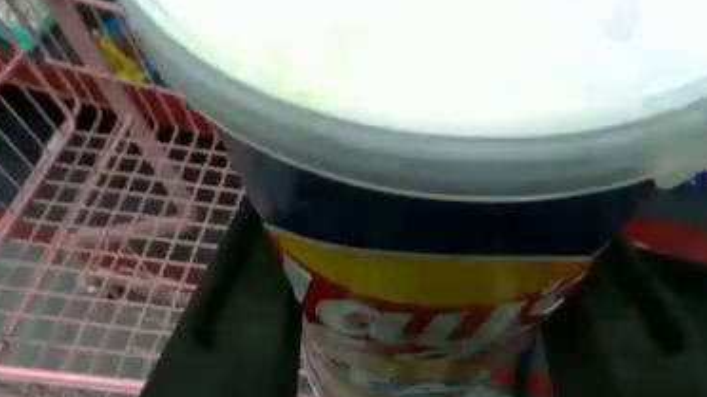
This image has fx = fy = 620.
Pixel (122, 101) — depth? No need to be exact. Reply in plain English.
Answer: It's about 70 centimeters away.
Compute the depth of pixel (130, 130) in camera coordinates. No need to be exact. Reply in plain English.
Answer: 72 centimeters or so.
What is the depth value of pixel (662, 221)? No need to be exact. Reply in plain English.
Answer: About 73 centimeters from the camera.
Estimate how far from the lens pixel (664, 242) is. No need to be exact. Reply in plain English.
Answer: Pixel (664, 242) sits about 74 centimeters away.
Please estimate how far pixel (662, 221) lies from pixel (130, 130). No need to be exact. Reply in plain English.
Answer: Roughly 64 centimeters.
